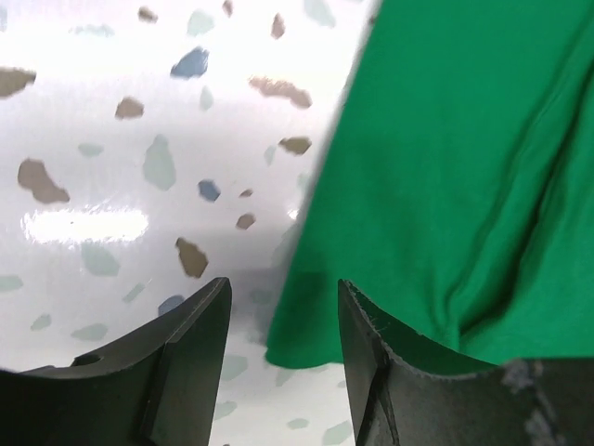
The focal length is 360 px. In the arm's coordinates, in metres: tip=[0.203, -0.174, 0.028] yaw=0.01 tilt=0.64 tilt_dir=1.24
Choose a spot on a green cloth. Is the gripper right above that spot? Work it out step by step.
Green cloth: at (452, 204)
Where the gripper would land: (273, 267)
Gap right in the image ≈ 0.091 m
Gap up in the image ≈ 0.026 m
Image right, in the arm's axes = (cos(yaw), sin(yaw)) = (cos(0.01), sin(0.01)) = (1.000, 0.010)
Image up, in the arm's axes = (-sin(yaw), cos(yaw)) = (-0.010, 1.000)
Move = gap right × image right + gap up × image up = 0.091 × (1.000, 0.010) + 0.026 × (-0.010, 1.000) = (0.091, 0.027) m
New position = tip + move = (0.203, -0.174) + (0.091, 0.027) = (0.294, -0.147) m
Distance to move = √(0.091² + 0.027²) = 0.095 m
Lined up (within 0.02 m)? 0.095 ≥ 0.02, so no
